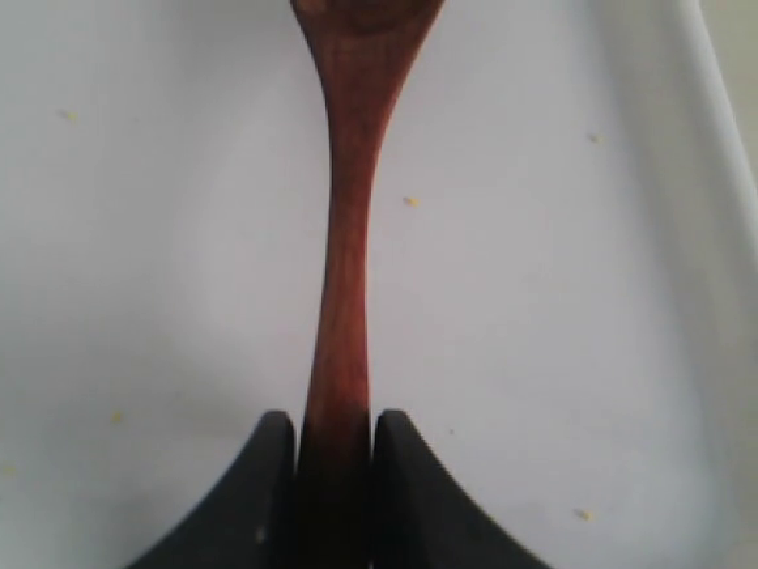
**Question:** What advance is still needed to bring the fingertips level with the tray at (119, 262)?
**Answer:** 3.9 cm

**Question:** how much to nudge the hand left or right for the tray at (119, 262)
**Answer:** 4.8 cm to the left

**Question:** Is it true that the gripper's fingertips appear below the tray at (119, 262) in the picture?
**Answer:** yes

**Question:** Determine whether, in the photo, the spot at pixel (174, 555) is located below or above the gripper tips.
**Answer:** below

